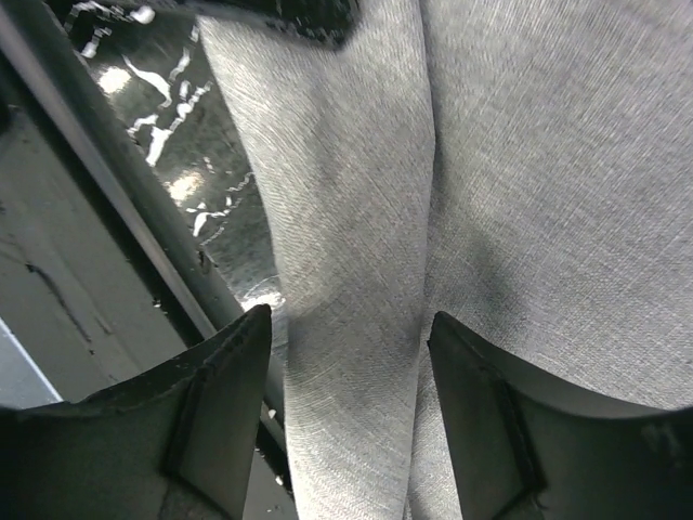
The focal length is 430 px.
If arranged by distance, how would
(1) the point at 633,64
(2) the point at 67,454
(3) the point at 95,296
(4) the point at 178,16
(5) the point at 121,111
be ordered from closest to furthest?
(2) the point at 67,454
(1) the point at 633,64
(4) the point at 178,16
(5) the point at 121,111
(3) the point at 95,296

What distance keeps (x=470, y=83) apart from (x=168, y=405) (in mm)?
115

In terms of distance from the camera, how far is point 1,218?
0.219m

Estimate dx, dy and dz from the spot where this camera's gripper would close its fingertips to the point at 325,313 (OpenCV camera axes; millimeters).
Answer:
(-6, -4, -19)

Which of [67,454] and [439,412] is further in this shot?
[439,412]

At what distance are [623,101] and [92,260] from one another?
0.228m

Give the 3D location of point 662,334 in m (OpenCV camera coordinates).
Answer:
(0.098, 0.022, 0.132)

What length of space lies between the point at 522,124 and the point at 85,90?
17.8 centimetres

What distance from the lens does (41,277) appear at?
22.5 cm

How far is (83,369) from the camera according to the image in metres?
0.242

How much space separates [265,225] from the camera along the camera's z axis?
17.0 cm

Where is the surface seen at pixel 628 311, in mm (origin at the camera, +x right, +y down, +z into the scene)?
(88, 15, 133)

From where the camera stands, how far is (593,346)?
0.140m

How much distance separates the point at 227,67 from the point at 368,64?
0.128 ft

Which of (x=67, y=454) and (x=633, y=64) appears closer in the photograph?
(x=67, y=454)

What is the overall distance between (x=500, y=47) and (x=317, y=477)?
153 millimetres

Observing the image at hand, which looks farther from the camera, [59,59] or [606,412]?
[59,59]

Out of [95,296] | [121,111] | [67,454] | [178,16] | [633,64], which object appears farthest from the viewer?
[95,296]

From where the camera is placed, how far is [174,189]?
0.178 meters

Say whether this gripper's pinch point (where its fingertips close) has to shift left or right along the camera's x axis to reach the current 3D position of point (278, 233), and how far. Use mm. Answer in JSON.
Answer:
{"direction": "left", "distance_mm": 20}

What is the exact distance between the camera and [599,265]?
131 mm

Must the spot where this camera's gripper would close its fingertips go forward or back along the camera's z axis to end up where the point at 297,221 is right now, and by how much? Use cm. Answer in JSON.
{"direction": "back", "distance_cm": 2.5}

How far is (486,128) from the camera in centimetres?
12.8

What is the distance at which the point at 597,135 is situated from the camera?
11.8 cm

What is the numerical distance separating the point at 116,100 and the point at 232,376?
5.27 inches

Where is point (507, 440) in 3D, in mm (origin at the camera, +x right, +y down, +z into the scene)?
(28, 32, 76)

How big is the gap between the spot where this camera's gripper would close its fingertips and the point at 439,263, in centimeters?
3.8
